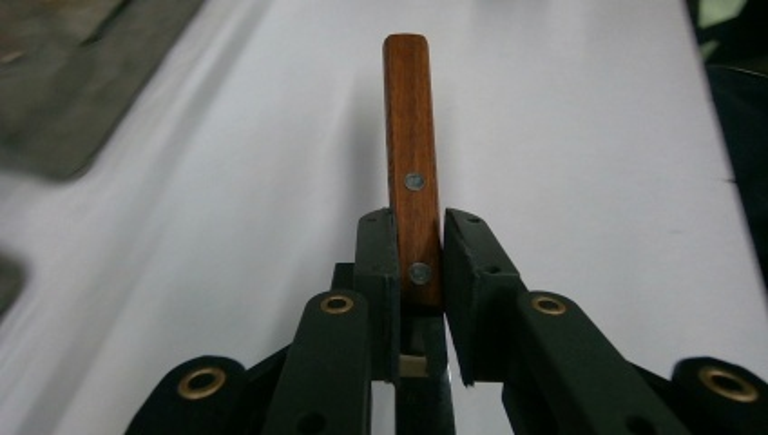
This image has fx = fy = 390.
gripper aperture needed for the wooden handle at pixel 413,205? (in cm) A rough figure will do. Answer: 1 centimeter
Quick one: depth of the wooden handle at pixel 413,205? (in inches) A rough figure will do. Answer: 4 inches
